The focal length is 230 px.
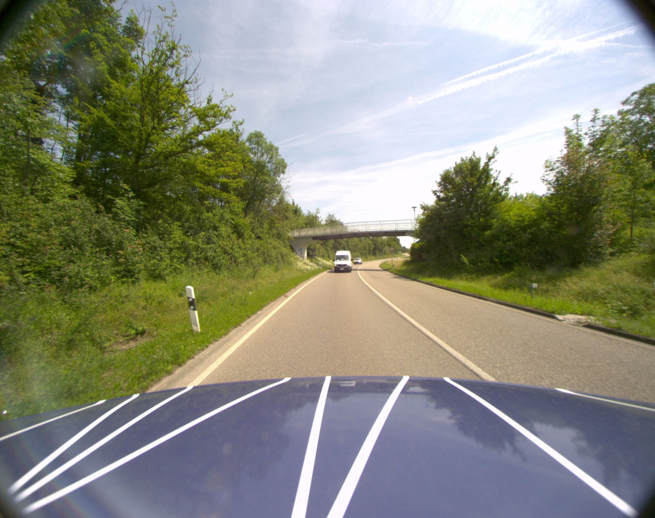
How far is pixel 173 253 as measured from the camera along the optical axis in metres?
8.93

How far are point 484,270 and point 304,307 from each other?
512 inches

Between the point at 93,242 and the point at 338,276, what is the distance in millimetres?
16018

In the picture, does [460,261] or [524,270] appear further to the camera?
[460,261]

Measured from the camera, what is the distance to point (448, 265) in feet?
66.0

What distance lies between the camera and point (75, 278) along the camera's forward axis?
475 centimetres

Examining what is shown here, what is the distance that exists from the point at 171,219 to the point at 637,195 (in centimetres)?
2168

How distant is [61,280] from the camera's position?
5.07m

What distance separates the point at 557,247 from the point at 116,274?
57.1ft

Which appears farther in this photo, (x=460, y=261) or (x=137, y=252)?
(x=460, y=261)

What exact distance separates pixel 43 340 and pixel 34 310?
117 cm

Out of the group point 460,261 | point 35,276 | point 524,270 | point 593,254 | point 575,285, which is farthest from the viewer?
point 460,261

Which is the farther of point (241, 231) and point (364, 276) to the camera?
point (364, 276)

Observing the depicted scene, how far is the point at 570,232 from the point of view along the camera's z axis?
1041cm

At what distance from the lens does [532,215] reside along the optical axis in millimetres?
13278

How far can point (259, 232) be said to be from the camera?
64.7 ft

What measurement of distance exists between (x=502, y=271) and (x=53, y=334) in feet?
60.3

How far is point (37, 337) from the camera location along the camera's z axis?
386 centimetres

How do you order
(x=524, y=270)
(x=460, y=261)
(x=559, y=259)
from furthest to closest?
(x=460, y=261), (x=559, y=259), (x=524, y=270)

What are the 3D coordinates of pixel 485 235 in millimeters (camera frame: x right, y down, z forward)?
(10804, -1797, 15913)

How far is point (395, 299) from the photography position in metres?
8.95

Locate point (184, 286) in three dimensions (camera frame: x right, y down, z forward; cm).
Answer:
(-479, 81, 763)

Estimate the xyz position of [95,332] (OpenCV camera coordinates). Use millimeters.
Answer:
(-4298, 1307, 4240)
